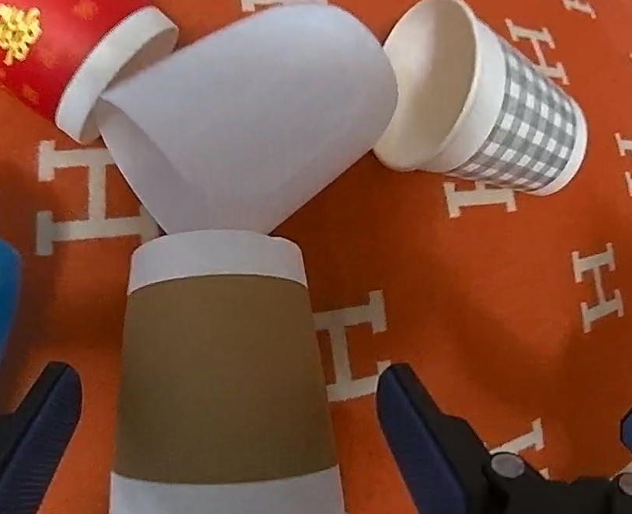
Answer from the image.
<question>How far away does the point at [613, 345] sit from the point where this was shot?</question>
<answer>25.0cm</answer>
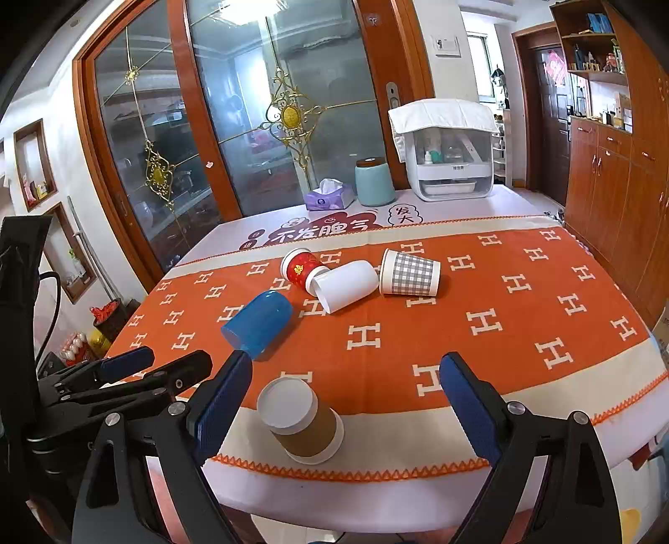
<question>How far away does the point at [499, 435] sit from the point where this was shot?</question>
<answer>6.2cm</answer>
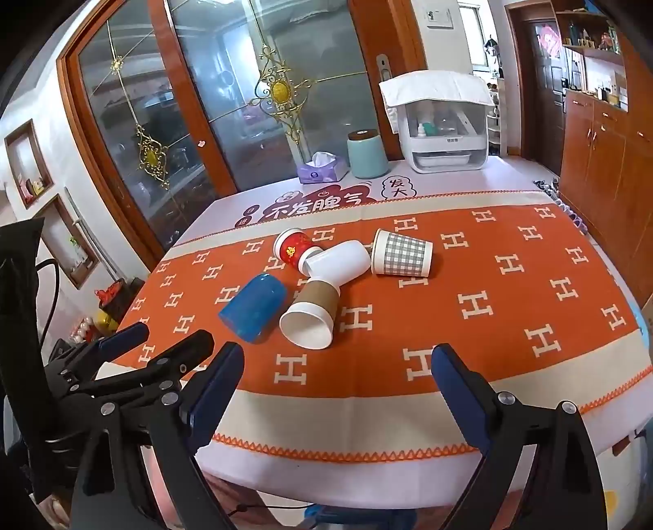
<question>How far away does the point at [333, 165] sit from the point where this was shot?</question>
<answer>71.2cm</answer>
